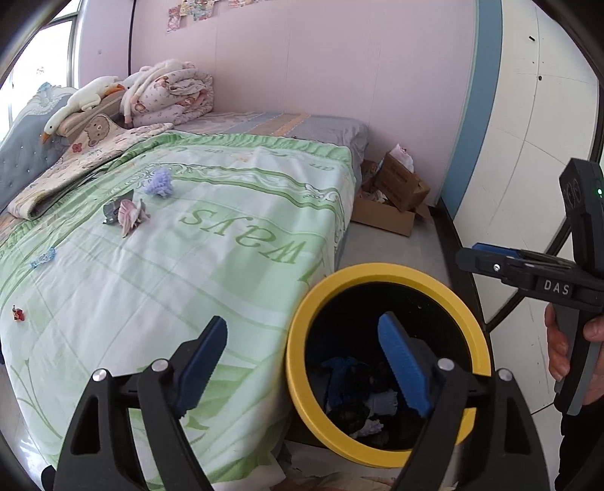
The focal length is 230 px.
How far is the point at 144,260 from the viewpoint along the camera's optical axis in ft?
0.93

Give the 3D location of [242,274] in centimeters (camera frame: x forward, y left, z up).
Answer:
(29.7, 7.8, -2.2)

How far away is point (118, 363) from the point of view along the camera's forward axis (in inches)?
6.51

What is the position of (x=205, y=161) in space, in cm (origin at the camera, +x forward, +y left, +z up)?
(59.8, 28.5, 28.0)

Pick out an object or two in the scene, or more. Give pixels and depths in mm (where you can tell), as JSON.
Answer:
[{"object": "blue scrap", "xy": [43, 259]}, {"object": "yellow-rimmed black trash bin", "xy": [298, 332], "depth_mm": 241}, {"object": "purple ball", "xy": [161, 183], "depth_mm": 403}, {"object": "green cover", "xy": [170, 272], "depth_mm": 272}]

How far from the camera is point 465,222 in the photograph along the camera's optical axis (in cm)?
101.7

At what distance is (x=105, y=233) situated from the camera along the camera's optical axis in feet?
1.08

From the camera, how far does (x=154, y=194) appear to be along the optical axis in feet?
1.44

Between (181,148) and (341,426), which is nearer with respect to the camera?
(341,426)

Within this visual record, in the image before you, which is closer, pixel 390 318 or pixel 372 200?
pixel 390 318

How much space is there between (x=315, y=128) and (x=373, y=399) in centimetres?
109.0

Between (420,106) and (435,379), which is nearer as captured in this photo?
(435,379)

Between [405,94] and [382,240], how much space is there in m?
0.98

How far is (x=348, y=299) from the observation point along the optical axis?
1.064 feet

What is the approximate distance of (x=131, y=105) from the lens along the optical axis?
0.99 meters

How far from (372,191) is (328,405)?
1320 millimetres

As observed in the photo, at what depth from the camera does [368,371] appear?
0.42 metres

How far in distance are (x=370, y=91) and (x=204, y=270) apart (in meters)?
1.51
